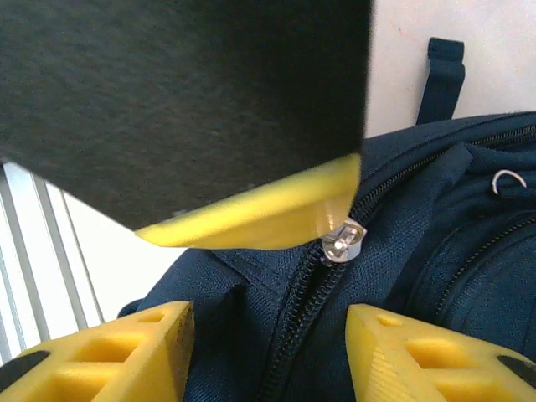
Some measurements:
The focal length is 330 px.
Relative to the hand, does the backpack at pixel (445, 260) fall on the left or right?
right
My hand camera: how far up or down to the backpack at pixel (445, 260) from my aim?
up: 0.2in
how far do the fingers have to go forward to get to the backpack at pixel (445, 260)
about 0.8in
